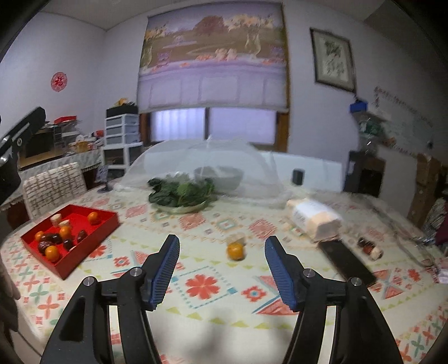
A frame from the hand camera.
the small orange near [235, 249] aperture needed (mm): 31
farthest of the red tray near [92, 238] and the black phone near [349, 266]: red tray
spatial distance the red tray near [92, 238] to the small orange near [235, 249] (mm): 295
